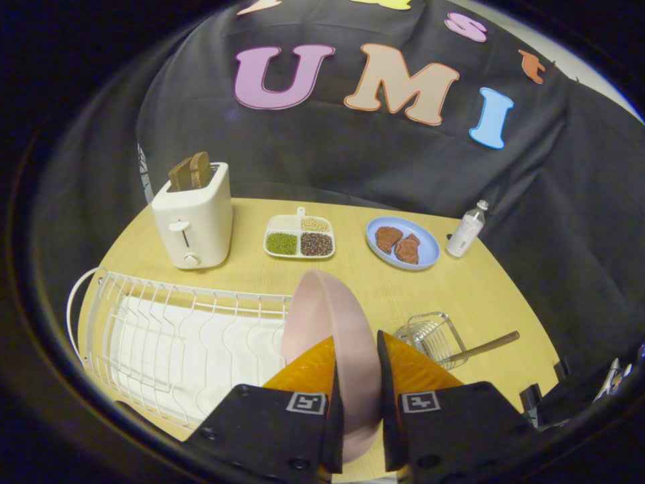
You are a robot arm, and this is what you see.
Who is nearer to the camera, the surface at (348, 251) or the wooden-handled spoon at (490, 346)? the wooden-handled spoon at (490, 346)
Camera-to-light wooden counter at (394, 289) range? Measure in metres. 0.437 m
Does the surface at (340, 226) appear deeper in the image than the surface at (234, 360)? yep
